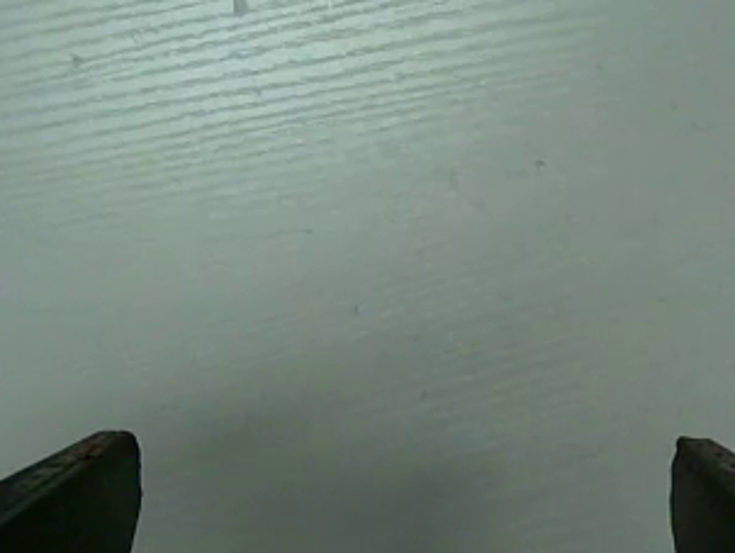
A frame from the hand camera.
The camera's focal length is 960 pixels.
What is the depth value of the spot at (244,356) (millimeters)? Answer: 262 mm.
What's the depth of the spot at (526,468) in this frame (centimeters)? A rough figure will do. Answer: 27 cm.
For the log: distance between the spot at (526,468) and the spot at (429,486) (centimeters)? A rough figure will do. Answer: 3 cm.
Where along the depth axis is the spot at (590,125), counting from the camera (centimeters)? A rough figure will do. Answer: 26 cm.
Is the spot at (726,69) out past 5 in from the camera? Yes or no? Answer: Yes.
